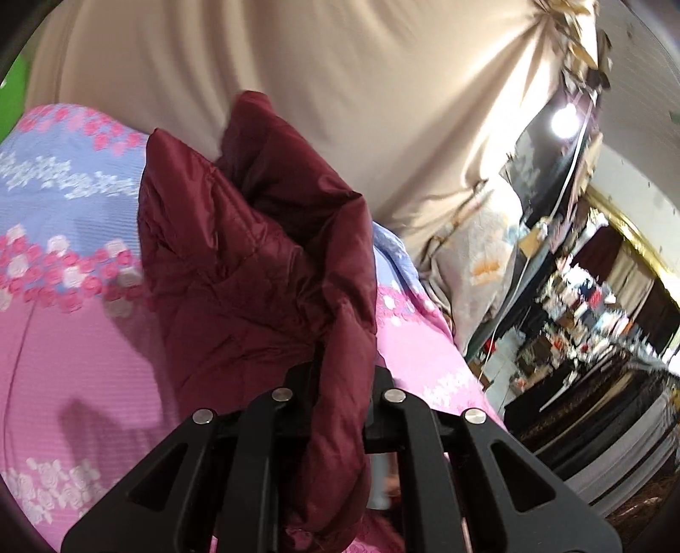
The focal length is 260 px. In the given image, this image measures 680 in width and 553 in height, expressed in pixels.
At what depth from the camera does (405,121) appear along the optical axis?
586mm

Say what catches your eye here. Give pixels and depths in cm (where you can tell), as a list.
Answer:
- bed (72, 323)
- beige drape (340, 85): 44.1 cm
- jacket (254, 264)

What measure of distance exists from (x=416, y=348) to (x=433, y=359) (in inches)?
2.73

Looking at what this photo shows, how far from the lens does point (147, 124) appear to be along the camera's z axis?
347mm

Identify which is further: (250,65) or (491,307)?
(491,307)

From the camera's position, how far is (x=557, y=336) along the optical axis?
360.2 centimetres

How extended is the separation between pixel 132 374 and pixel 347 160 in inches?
24.97

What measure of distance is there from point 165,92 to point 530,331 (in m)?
6.191

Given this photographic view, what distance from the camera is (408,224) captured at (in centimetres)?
81.6

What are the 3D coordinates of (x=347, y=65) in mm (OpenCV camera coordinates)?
(19, -431, 402)

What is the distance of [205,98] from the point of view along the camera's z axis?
1.182ft

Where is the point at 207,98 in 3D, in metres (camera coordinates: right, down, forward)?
(-0.246, -0.337, 0.363)

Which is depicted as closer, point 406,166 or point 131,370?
point 131,370

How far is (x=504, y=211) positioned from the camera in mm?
780

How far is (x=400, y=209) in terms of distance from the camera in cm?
81.1

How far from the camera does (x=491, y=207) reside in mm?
804

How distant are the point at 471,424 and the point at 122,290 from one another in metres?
0.372

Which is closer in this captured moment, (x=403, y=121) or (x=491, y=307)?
(x=403, y=121)
